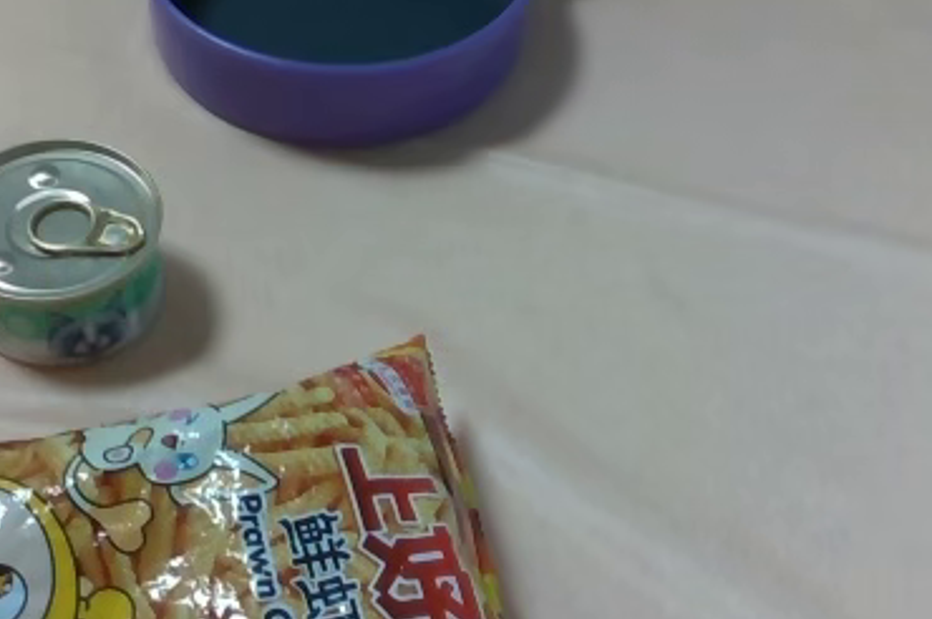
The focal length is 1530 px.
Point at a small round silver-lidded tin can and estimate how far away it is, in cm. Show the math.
Location: (51, 225)
Opposite edges: (47, 141), (55, 363)
Apparent size = √((55 - 47)² + (363 - 141)²) = 222 px
Real size ≈ 7.0 cm
Depth = focal length · real size / apparent size = 1530 · 7.0 / 222 = 48.2 cm
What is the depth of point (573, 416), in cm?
45.4
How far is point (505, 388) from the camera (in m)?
0.460
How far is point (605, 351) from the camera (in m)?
0.470
